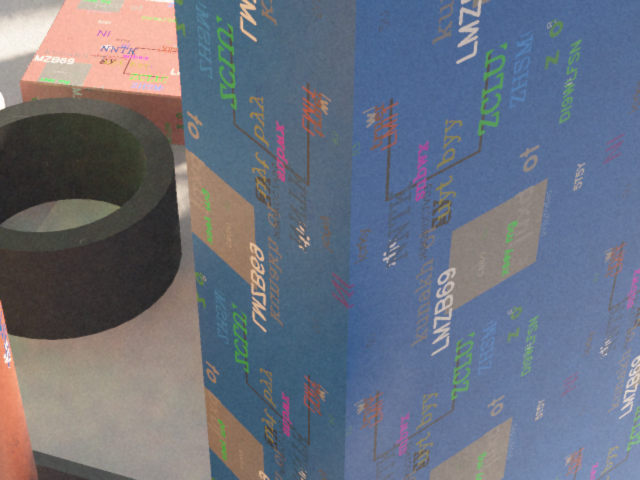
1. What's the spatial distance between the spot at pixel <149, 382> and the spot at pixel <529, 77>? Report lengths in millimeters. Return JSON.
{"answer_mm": 310}
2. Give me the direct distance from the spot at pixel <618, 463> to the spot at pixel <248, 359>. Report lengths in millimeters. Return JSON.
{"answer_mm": 135}
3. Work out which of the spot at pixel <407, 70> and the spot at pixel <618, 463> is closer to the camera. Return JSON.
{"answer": "spot at pixel <407, 70>"}
